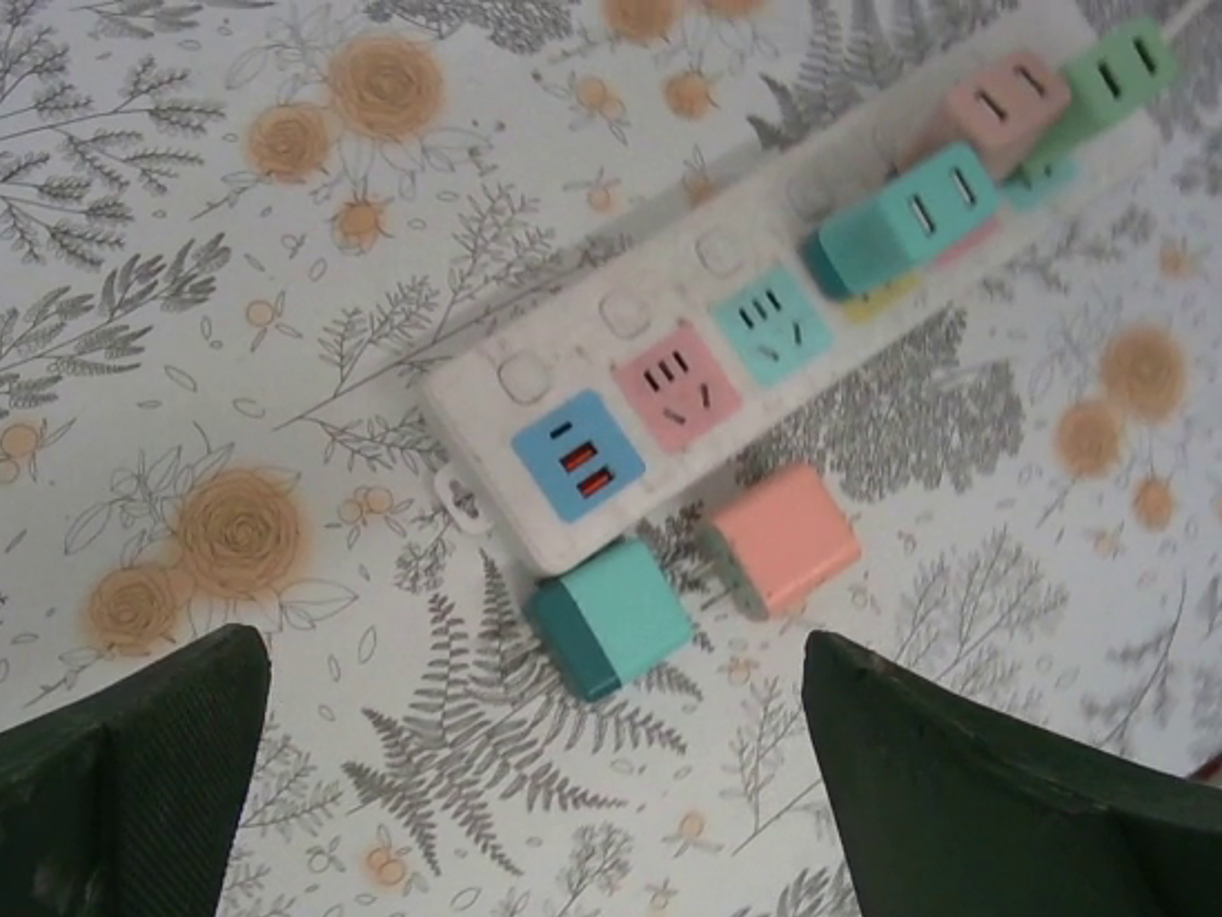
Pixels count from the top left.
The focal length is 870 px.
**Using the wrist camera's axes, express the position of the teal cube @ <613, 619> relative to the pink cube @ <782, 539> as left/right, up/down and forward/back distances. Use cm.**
Left: 5.9 cm, then down: 2.6 cm, then back: 1.1 cm.

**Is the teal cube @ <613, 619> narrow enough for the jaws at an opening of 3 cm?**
Nope.

